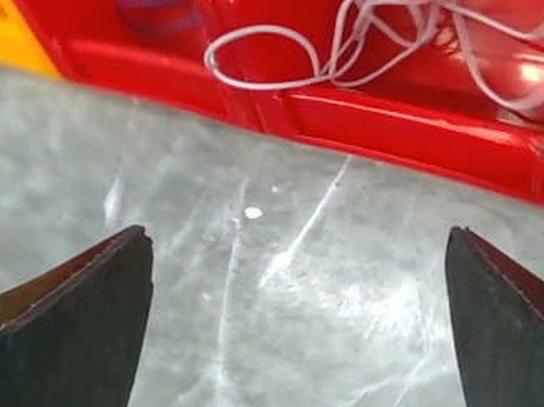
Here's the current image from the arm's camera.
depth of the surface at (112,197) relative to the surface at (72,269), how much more 22.6 centimetres
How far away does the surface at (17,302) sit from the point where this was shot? 10.2 centimetres
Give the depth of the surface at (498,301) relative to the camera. 10.2 centimetres
